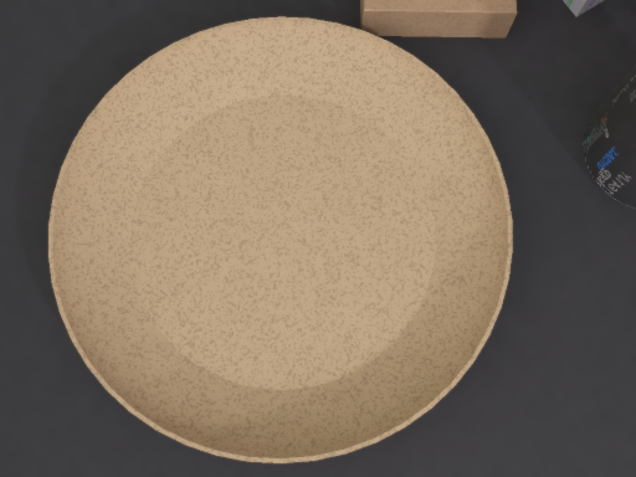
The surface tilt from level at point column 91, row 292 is 32°.
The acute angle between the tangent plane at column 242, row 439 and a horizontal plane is 38°.
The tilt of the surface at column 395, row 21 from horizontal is 90°.
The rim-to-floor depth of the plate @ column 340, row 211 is 24 millimetres.
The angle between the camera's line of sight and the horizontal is 74°.
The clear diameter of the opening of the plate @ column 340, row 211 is 241 millimetres.
